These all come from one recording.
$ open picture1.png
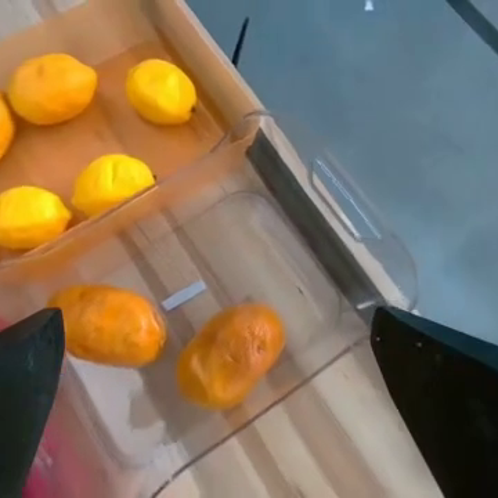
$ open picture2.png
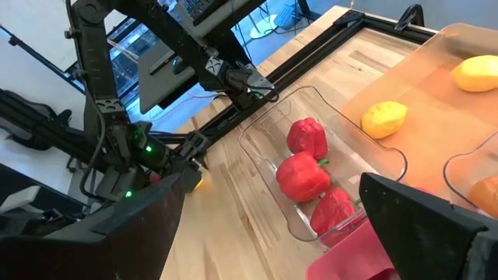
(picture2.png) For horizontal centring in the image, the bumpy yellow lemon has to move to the left.
